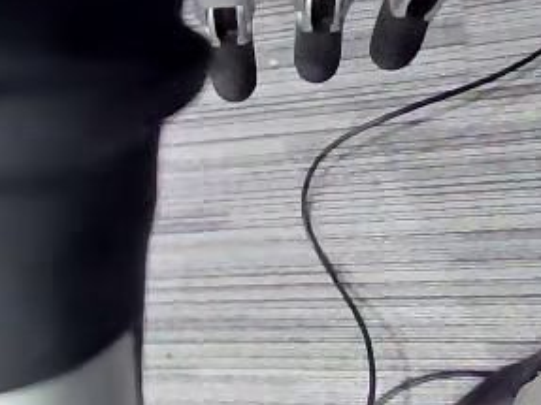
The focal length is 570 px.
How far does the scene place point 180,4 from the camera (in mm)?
65

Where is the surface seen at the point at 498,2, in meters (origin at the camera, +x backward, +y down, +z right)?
(-0.525, -0.182, 0.207)

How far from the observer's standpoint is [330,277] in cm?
57.2

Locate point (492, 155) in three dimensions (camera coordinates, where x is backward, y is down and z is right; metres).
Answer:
(-0.526, -0.043, 0.202)

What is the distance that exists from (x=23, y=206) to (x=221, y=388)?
0.587 metres

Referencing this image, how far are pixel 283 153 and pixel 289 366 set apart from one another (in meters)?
0.219

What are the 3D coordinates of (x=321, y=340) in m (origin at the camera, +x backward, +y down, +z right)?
(-0.578, 0.139, 0.051)

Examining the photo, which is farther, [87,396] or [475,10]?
[475,10]

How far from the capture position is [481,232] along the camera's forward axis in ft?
1.744

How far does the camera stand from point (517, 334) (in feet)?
1.744

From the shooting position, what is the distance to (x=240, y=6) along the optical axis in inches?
5.95

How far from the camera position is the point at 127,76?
59mm

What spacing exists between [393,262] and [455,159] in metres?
0.113

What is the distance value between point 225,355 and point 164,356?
0.072 metres

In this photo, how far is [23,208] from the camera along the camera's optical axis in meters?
0.061

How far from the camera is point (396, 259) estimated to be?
551 mm

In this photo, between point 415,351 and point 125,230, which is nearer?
point 125,230

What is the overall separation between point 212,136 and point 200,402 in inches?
11.37

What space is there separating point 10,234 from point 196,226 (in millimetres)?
539

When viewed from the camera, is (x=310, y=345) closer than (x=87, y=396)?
No

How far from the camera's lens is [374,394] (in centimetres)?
56.5
